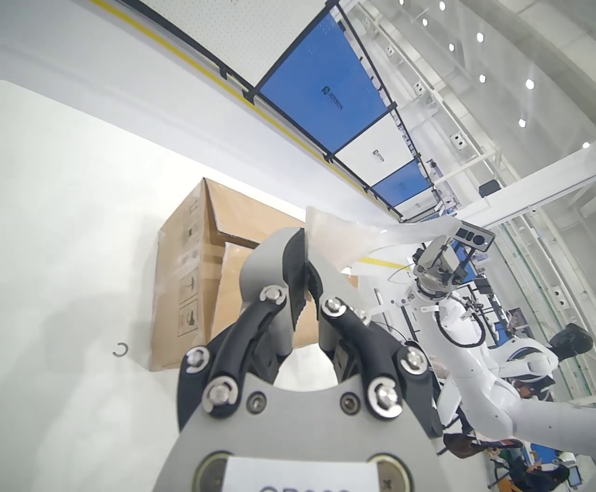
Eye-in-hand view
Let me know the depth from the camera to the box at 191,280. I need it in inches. The depth is 10.5 inches.
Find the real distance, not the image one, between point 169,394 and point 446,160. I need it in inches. My estimate is 250.9 inches.
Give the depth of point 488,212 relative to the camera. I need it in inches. Its depth is about 192.6 inches.
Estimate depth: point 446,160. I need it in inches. Approximately 201.2 inches.
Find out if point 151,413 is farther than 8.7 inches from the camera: yes
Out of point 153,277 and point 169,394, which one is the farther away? Point 153,277 is more distant.
